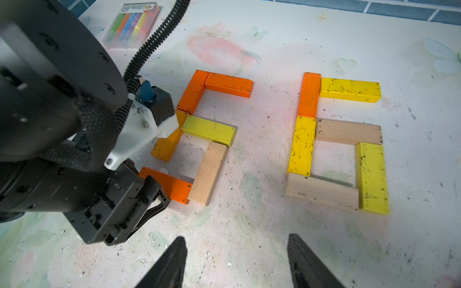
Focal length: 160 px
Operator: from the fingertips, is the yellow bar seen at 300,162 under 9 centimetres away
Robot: no
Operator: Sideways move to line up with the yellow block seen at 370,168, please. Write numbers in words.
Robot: right by nineteen centimetres
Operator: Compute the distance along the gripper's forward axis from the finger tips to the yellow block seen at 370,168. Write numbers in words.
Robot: thirteen centimetres
